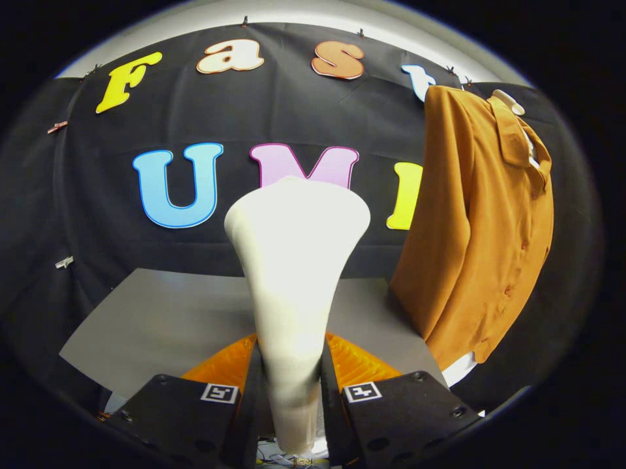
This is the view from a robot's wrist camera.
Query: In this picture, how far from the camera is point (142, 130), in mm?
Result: 467 mm
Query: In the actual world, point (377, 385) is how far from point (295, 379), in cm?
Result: 5.3 cm
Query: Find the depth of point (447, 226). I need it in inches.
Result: 8.4 in
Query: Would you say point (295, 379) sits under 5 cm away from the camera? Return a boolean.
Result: False
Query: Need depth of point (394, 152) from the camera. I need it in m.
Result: 0.745 m
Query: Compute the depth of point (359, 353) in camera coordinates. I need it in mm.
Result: 103 mm
